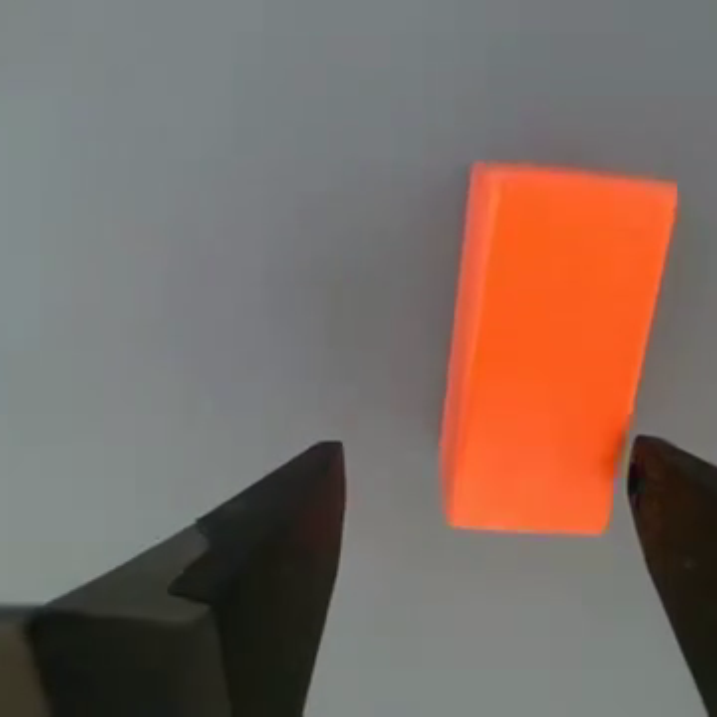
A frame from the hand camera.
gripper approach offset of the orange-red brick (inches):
0.4
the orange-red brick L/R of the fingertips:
right
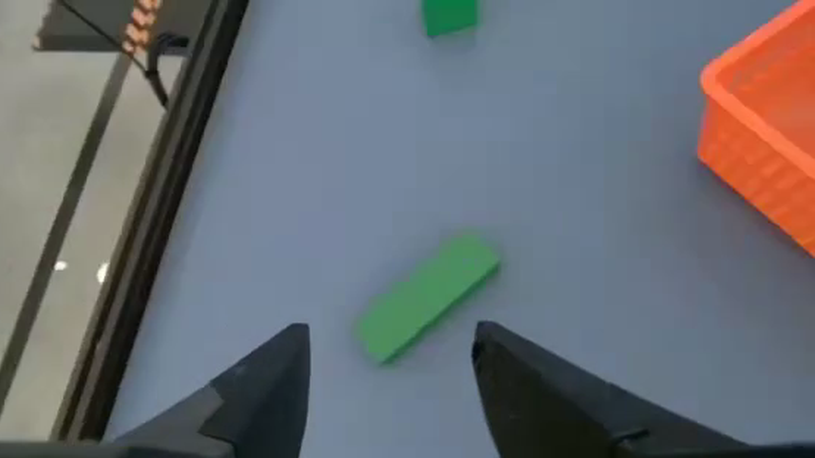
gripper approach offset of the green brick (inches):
4.3
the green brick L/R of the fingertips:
right
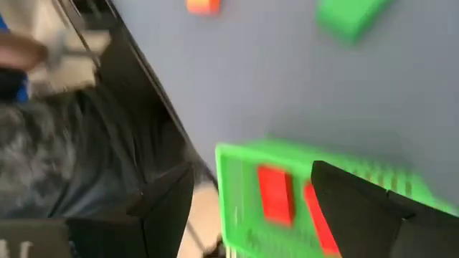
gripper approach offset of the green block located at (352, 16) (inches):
2.0
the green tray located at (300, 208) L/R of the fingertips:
right
